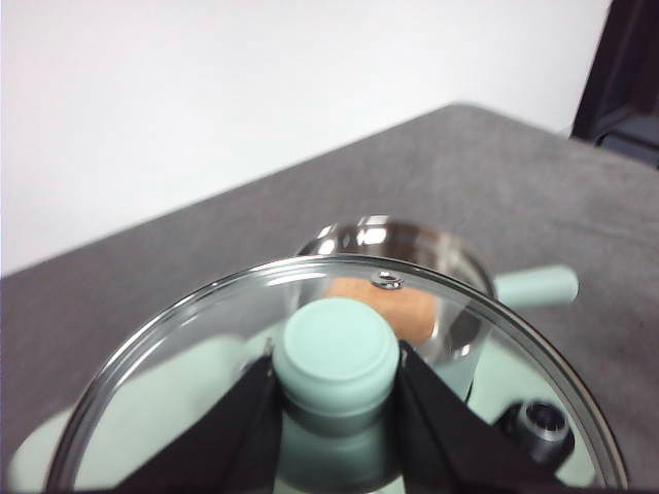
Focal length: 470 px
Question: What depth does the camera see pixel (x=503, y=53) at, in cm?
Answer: around 104.7 centimeters

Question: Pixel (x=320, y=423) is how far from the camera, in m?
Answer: around 0.106 meters

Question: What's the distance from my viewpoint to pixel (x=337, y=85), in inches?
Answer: around 30.5 inches

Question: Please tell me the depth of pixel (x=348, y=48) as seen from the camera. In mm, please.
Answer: around 756 millimeters

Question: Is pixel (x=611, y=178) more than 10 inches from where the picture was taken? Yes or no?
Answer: yes

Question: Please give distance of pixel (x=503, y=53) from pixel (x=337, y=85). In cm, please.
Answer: around 48.7 centimeters

